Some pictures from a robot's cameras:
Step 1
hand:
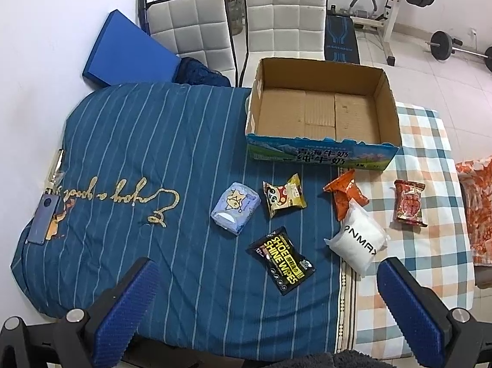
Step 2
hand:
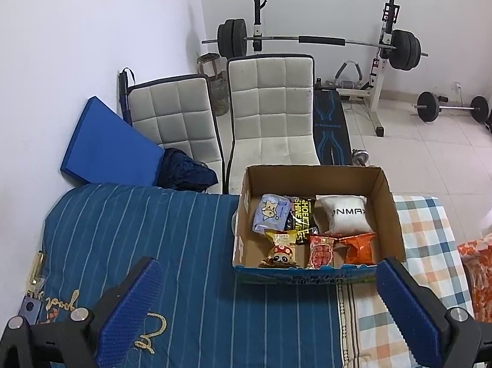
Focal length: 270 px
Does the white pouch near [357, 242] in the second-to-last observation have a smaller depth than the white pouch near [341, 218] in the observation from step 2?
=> yep
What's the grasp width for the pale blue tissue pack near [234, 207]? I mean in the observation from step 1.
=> 7.5 cm
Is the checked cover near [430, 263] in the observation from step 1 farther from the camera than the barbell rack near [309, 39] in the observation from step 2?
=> nope
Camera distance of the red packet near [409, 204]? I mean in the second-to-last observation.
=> 53.0 cm
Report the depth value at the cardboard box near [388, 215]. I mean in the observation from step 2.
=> 53.8 cm
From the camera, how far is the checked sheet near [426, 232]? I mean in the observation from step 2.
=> 58.5 cm
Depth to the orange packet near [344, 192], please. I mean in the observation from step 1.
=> 53.3 cm
